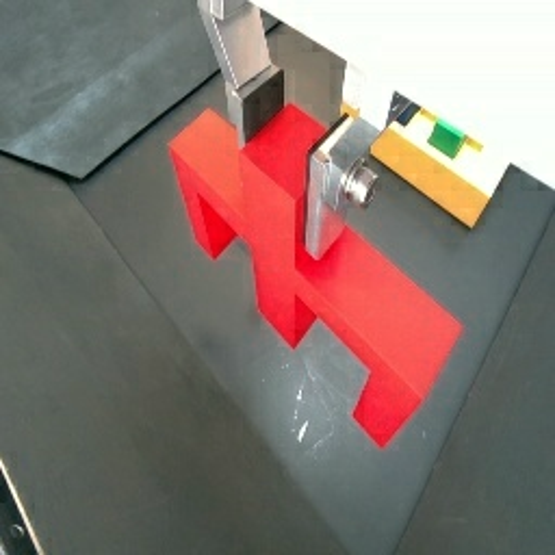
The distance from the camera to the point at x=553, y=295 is 0.390 m.
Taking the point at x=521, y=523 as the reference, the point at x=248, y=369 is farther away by 0.129 m.
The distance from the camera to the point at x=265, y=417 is 0.379 m.
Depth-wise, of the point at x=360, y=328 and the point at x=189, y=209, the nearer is the point at x=360, y=328.
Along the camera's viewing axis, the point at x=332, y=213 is 0.127 m out.
